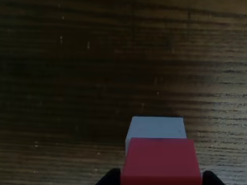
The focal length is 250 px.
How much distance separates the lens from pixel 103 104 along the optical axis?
129mm

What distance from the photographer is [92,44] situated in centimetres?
12.2

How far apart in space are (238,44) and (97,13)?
0.067m

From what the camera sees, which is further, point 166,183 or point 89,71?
point 89,71

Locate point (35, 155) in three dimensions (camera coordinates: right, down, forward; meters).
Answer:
(-0.047, 0.034, 0.142)

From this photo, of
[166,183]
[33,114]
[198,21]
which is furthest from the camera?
[33,114]

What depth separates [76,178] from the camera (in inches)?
5.62

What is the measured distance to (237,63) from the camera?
0.373 feet

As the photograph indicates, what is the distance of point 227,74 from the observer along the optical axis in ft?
0.379

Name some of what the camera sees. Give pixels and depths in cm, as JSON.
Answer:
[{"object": "pale cube", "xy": [157, 127], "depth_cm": 11.4}]

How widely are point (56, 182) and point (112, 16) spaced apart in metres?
0.096

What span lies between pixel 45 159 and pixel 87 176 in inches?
0.96

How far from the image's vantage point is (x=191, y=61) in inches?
4.59

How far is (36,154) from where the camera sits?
0.142 metres

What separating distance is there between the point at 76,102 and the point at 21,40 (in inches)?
1.54

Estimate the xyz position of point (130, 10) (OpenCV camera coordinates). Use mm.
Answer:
(3, -38, 115)

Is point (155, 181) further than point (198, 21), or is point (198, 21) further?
point (198, 21)

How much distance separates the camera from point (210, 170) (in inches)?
5.11
